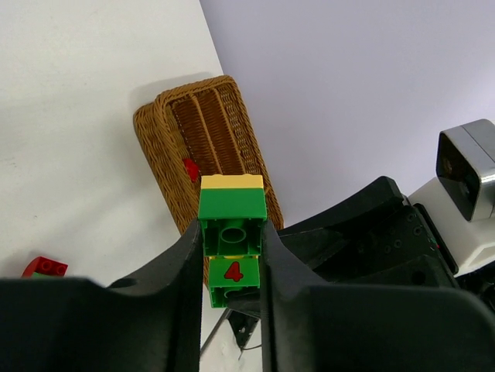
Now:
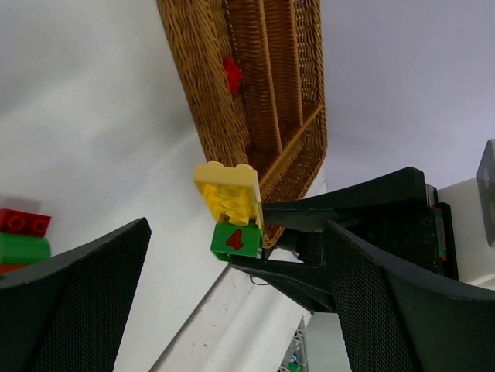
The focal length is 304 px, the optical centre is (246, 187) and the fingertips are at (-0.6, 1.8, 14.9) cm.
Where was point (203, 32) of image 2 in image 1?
[166, 140]
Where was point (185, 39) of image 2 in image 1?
[154, 148]
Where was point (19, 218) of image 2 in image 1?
[48, 262]
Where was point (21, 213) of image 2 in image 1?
[49, 260]
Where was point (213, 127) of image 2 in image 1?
[181, 205]
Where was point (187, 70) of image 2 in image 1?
[158, 168]
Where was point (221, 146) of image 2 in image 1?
[189, 219]
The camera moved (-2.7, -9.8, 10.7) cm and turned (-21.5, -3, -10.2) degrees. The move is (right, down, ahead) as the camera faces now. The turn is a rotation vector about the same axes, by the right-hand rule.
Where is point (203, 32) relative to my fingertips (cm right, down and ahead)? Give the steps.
Match in image 1: (166, 140)
Lens distortion: small
Without the rotation = (166, 140) rotated by (21.5, 3, 10.2) degrees = (194, -3)
Parallax in y = -3 − 32 = -35 px
Pixels from centre = -3 − 187 = -190 px
Depth = (focal length × move down − pixels from centre × move ahead) ÷ parallax = (304 × (-9.8) − (-190) × 10.7) ÷ (-35) = (-2979.2 − (-2033)) ÷ (-35) = -946.2 ÷ (-35) = 27.0 cm
Right of the camera ≈ -3.8 cm
Down from the camera ≈ -13.9 cm
From the fingertips = (right, down, depth) − fingertips = (-3.8, -13.9, 27.0) − (-0.6, 1.8, 14.9) = (-3.2, -15.7, 12.1) cm
Would the fingertips close on that exact spot? no
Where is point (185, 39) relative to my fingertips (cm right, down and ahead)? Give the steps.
Match in image 1: (154, 148)
Lens distortion: small
Without the rotation = (154, 148) rotated by (21.5, 3, 10.2) degrees = (180, 5)
Parallax in y = 5 − 39 = -34 px
Pixels from centre = 5 − 187 = -182 px
Depth = (focal length × move down − pixels from centre × move ahead) ÷ parallax = (304 × (-9.8) − (-182) × 10.7) ÷ (-34) = (-2979.2 − (-1947.4)) ÷ (-34) = -1031.8 ÷ (-34) = 30.3 cm
Right of the camera ≈ -6.2 cm
Down from the camera ≈ -14.9 cm
From the fingertips = (right, down, depth) − fingertips = (-6.2, -14.9, 30.3) − (-0.6, 1.8, 14.9) = (-5.6, -16.7, 15.4) cm
Would the fingertips close on that exact spot? no
